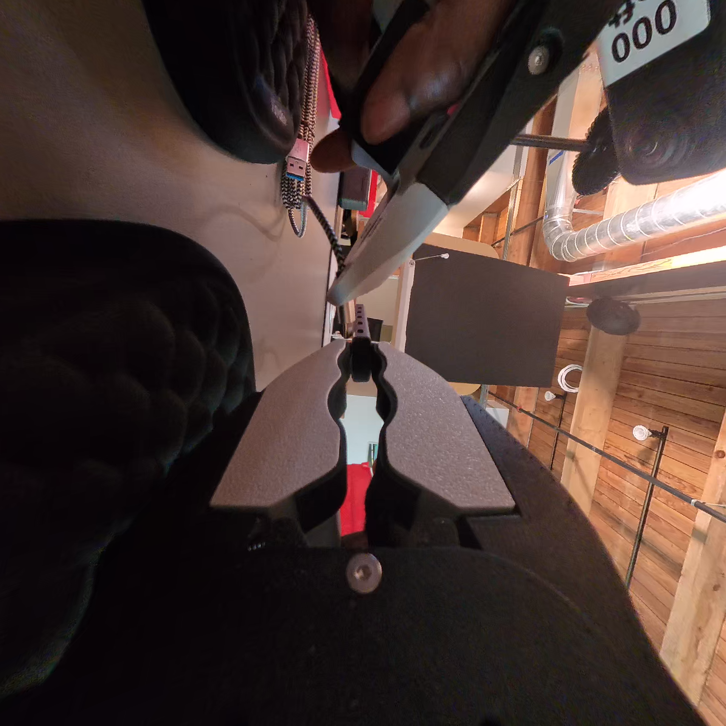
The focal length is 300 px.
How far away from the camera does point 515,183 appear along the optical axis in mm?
4479

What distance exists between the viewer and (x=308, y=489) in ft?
0.219

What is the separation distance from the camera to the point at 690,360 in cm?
244.6

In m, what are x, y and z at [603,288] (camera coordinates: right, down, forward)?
(1.802, -0.560, 2.284)

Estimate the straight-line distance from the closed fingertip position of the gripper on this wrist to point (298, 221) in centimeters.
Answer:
18.3

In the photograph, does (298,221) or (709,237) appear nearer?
(298,221)

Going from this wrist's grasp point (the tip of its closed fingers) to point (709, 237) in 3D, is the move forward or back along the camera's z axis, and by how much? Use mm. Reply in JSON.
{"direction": "forward", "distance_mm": 2230}

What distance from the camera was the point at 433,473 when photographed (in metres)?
0.071

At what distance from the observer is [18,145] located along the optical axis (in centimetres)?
5.4

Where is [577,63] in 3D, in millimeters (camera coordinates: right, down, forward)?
(52, -73, 75)

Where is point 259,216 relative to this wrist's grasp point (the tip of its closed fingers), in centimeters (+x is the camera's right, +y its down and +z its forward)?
(-6.0, -7.7, 3.2)

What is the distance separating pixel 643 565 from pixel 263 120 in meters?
4.018

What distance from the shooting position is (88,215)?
6.9 centimetres

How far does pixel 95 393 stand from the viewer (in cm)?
5.4

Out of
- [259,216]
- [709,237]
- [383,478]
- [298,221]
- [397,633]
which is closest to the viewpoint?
[397,633]

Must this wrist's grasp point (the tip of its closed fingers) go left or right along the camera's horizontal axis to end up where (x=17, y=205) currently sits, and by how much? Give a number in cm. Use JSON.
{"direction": "left", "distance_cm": 6.1}

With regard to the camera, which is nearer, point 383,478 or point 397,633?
point 397,633

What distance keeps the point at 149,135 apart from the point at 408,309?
1.850 feet

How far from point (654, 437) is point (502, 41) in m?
3.663

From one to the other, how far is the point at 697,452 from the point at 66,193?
3.547m

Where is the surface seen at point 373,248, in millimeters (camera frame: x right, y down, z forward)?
(4, -40, 105)

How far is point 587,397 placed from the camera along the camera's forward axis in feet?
10.258

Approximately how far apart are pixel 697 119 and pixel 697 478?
341.9 cm

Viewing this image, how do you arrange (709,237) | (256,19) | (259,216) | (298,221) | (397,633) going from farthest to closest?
(709,237) → (298,221) → (259,216) → (256,19) → (397,633)

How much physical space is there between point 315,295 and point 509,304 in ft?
1.625

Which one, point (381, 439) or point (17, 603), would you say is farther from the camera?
point (381, 439)

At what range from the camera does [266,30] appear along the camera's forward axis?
105mm
